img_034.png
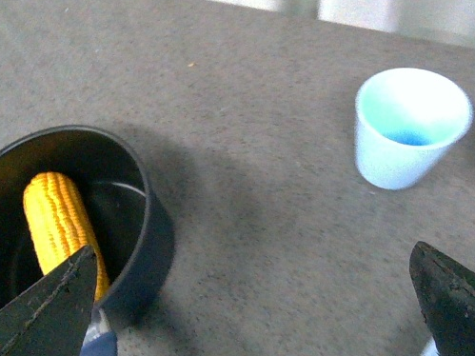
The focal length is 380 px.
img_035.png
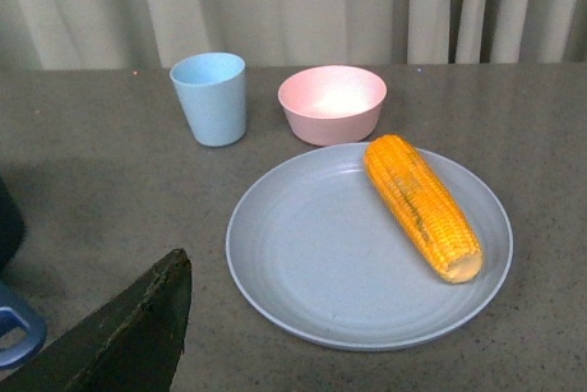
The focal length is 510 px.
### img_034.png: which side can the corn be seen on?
Left.

